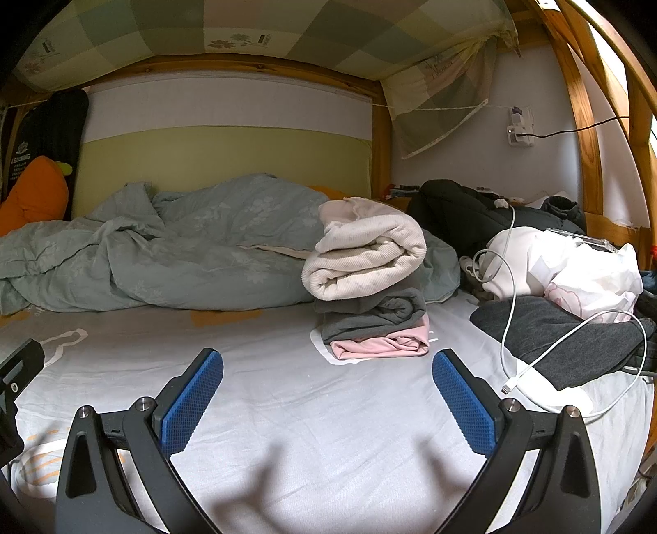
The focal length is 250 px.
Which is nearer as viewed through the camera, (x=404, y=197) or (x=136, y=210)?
(x=136, y=210)

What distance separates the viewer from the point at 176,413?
0.062m

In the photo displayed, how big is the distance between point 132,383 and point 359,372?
0.857 feet

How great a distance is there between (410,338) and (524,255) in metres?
0.254

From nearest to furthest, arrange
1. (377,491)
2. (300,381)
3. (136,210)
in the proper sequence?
(377,491) < (300,381) < (136,210)

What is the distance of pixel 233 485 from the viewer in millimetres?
118

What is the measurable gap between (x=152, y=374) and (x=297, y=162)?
1.031 m

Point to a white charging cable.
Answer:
(509, 321)

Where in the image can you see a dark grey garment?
(566, 345)

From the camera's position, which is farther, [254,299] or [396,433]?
[254,299]

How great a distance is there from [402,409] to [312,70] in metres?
1.293

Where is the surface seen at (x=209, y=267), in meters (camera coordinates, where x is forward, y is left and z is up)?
(0.432, 0.217, 0.018)

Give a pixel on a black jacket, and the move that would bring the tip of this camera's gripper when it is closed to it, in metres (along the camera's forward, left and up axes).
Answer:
(460, 214), offset (0.406, -0.319, 0.188)

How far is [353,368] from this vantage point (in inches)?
10.61

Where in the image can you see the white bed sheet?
[288,390]

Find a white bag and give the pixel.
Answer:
(575, 267)

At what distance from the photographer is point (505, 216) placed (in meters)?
0.444

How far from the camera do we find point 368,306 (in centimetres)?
30.5

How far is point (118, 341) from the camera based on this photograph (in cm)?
27.8

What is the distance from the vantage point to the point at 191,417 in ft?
0.231

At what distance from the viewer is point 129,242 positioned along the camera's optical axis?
0.433 meters

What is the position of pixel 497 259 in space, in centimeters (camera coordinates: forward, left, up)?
(37.4, -30.0, 3.2)
